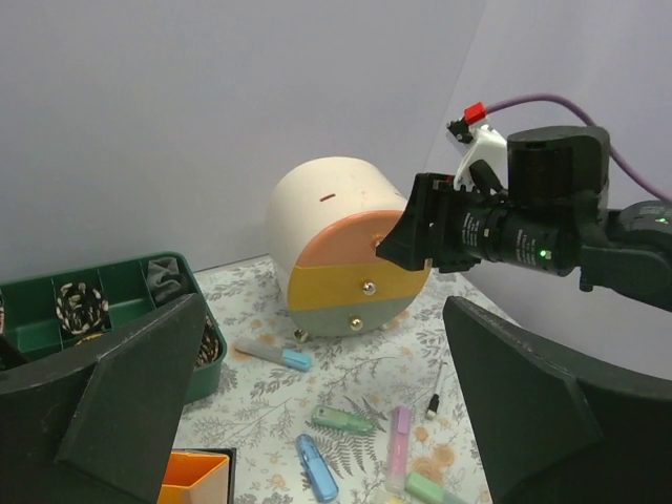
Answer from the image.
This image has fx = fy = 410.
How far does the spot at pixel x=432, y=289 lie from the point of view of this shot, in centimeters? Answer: Somewhere near 83.6 centimeters.
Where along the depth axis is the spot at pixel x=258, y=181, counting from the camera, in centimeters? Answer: I'd estimate 72.4 centimeters.
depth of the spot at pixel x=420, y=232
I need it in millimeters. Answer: Close to 419 millimeters.
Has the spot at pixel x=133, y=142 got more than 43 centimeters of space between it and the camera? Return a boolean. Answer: true
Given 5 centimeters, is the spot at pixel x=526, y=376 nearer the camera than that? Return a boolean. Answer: false
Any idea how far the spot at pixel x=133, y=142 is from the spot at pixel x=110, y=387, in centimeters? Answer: They're about 55.9 centimeters apart.
